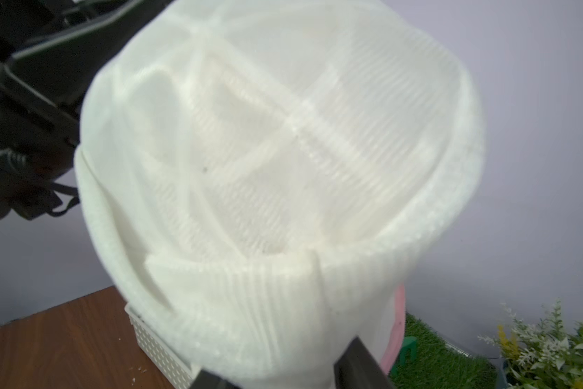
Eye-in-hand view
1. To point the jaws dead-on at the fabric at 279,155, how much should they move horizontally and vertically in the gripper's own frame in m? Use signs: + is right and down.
(-0.001, -0.072)
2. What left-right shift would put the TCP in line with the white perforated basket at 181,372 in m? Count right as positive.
-0.152
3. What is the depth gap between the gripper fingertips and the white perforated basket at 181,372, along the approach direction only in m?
0.150
